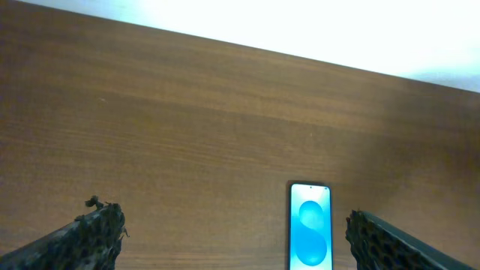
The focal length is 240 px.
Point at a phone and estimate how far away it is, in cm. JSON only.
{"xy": [310, 247], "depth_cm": 40.6}
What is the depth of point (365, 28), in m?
0.43
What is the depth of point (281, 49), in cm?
50.7
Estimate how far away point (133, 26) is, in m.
0.47
